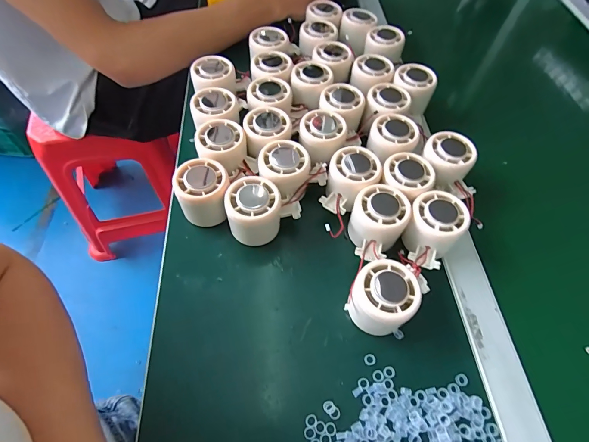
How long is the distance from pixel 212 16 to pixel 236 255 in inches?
13.64

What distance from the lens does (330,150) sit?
15.38 inches

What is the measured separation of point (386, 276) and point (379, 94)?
232mm

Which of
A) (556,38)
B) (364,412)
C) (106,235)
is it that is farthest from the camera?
(106,235)

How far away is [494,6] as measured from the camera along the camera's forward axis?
3.989 ft

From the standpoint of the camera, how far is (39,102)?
666 mm

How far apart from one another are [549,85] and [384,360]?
2.676ft

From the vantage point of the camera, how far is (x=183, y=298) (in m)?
0.334

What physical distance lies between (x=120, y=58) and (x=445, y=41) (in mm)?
1316

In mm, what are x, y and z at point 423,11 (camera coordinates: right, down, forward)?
(472, -764, 1251)

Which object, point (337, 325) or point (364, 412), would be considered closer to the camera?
point (364, 412)

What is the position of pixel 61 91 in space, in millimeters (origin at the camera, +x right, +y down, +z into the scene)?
(-447, -249, 657)

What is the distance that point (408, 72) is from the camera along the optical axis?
1.489ft

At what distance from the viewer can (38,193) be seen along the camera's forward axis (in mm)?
1349

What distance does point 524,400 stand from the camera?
0.986 feet

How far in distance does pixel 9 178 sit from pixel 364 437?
5.432 ft

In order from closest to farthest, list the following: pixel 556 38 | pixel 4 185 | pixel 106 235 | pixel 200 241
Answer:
pixel 200 241 < pixel 556 38 < pixel 106 235 < pixel 4 185

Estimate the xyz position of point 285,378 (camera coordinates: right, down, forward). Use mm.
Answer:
(-8, 139, 302)

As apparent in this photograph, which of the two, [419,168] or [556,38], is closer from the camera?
[419,168]

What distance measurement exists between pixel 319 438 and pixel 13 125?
4.798 ft

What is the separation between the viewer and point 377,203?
0.341m

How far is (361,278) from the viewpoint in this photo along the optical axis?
302 millimetres

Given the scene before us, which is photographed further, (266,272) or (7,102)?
(7,102)
